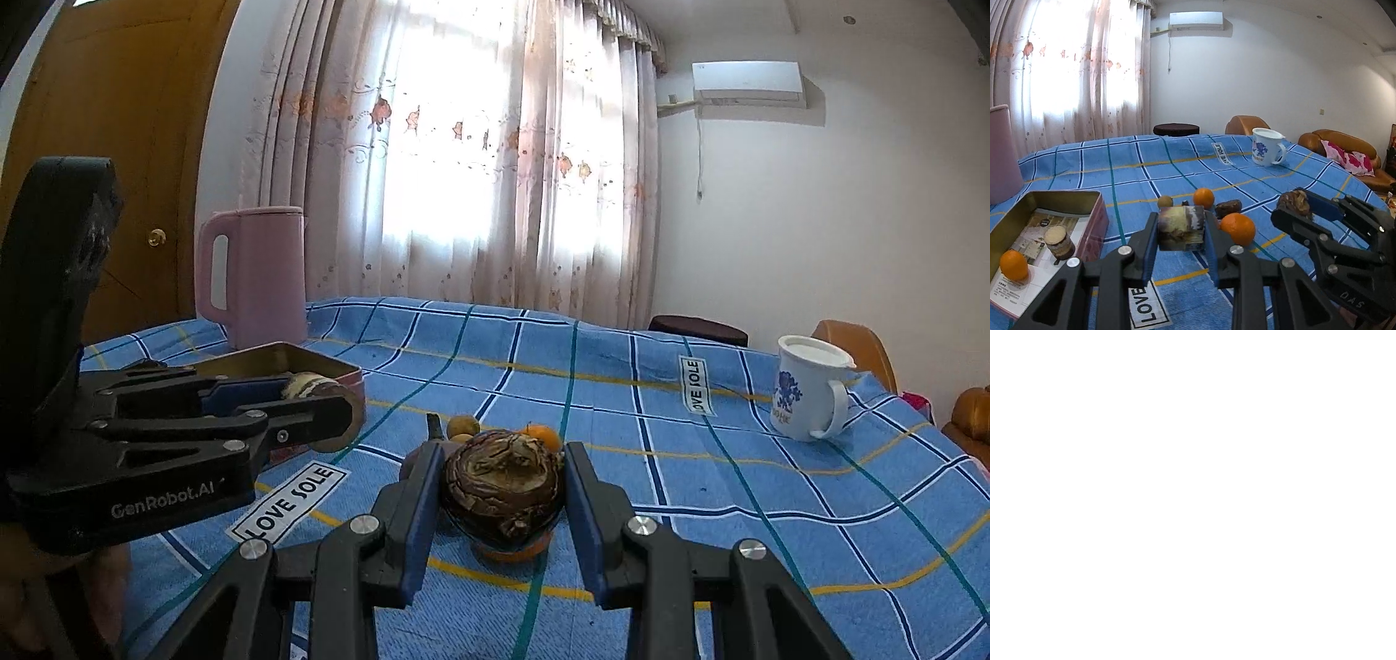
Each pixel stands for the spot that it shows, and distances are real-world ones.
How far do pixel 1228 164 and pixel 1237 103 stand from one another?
2.208 meters

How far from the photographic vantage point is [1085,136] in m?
1.225

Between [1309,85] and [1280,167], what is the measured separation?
2695 mm

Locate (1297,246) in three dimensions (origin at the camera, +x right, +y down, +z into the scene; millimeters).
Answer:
(144, 107, 186)

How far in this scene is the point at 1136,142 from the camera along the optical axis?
448mm

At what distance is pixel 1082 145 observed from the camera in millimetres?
403

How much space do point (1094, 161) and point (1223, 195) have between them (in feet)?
1.044

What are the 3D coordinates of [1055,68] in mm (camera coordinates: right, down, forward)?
(-940, -705, 790)

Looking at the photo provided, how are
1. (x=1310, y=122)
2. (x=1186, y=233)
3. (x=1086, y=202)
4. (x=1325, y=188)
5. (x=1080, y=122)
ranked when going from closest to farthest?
(x=1186, y=233), (x=1086, y=202), (x=1325, y=188), (x=1080, y=122), (x=1310, y=122)

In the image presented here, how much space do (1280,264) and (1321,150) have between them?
2688 millimetres

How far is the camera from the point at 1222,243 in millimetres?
83

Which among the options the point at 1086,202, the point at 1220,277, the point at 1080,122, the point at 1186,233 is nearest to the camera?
the point at 1220,277

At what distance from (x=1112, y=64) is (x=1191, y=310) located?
195.9cm

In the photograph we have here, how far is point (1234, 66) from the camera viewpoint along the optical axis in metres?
2.227

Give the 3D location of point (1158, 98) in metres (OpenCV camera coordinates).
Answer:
(-0.507, -1.031, 2.497)

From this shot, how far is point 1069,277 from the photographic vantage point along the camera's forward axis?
47mm

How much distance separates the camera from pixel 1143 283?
0.199 feet

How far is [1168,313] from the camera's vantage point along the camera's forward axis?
109 millimetres

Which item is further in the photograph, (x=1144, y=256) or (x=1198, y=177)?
(x=1198, y=177)

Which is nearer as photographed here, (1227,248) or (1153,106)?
(1227,248)

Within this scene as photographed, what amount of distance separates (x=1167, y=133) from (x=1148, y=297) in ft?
6.812

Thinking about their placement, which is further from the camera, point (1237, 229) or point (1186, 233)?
point (1237, 229)

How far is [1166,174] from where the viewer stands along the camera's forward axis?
0.390 meters
